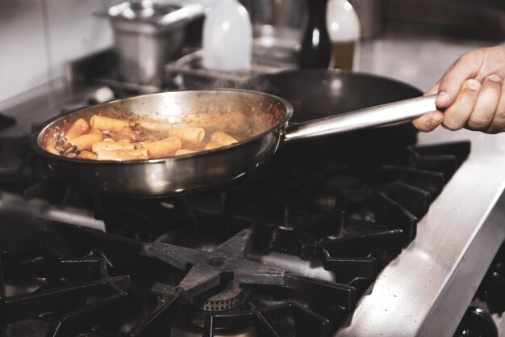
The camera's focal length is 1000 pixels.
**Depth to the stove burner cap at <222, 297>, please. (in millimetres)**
approximately 1029 mm

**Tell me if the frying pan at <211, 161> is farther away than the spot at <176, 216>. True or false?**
false

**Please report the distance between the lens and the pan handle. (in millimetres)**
approximately 1062 mm

